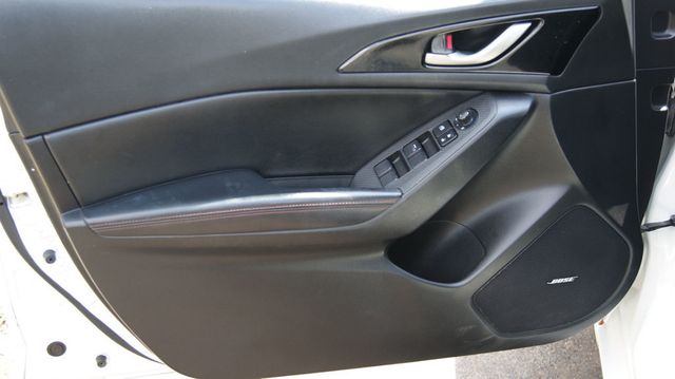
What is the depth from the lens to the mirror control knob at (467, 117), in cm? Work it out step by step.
Edge pixels: (454, 125), (478, 113)
Physical size parallel to the image plane ≈ 3.5 cm
Apparent size = √((478 − 454)² + (125 − 113)²) = 27 px
Focal length ≈ 800 px
Distance from the camera = focal length × physical size / apparent size = 800 × 3.5 / 27 = 103.7 cm
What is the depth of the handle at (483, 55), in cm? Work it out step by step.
Edge pixels: (425, 53), (522, 39)
Physical size parallel to the image plane ≈ 13.4 cm
Apparent size = √((522 − 425)² + (53 − 39)²) = 98 px
Distance from the camera = focal length × physical size / apparent size = 800 × 13.4 / 98 = 109.4 cm
